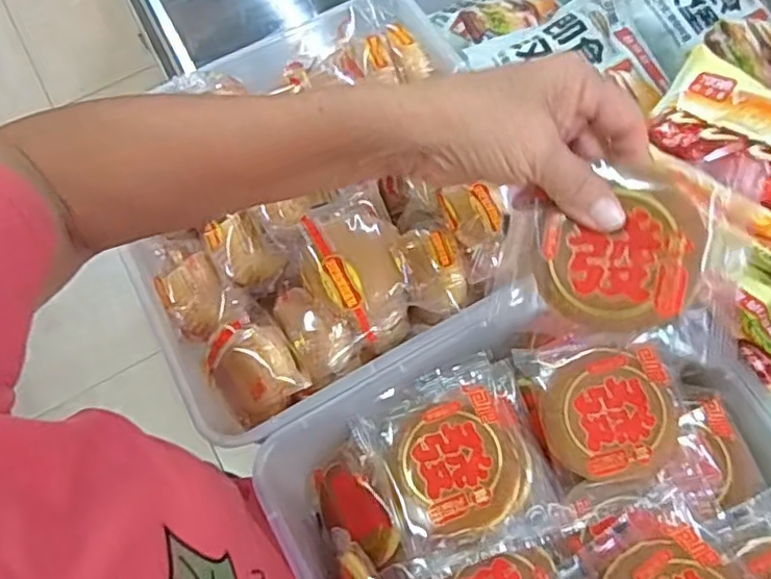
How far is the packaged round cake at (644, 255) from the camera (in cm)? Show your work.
Endpoints: (500, 250), (747, 250)
Real size: about 11.3 cm
Apparent size = 747 - 500 = 247 px
Focal length: about 660 px
Distance from the camera = focal length * real size / apparent size = 660 * 11.3 / 247 = 30.2 cm
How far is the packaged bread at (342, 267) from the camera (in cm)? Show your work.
Endpoints: (299, 222), (410, 331)
Real size: about 9.6 cm
Apparent size = sqrt((410 - 299)^2 + (331 - 222)^2) = 156 px
Distance from the camera = focal length * real size / apparent size = 660 * 9.6 / 156 = 40.6 cm
